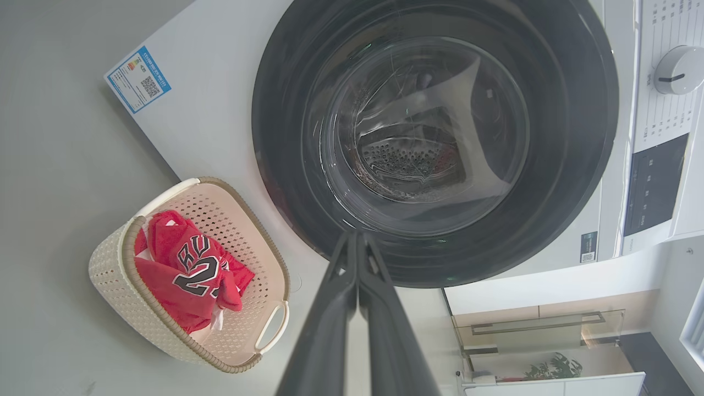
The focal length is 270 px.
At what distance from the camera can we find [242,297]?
0.525 meters

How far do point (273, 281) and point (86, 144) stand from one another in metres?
0.359

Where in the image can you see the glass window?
(423, 137)

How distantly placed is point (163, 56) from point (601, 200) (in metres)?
0.658

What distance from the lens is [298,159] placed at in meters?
0.383

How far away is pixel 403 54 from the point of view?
1.060ft

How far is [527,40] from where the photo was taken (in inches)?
11.05

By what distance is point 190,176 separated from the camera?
0.459 m

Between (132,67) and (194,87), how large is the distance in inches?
3.84

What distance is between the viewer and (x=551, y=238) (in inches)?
14.22

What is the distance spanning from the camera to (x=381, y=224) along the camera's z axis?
45.3 centimetres

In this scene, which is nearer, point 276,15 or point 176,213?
point 276,15

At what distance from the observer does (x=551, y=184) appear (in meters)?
0.342

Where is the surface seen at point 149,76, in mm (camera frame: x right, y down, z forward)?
(-292, -193, 373)

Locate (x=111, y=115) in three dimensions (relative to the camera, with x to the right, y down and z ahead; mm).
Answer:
(-382, -151, 408)

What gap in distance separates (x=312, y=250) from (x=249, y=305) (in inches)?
6.29

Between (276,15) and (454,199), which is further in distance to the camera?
(454,199)
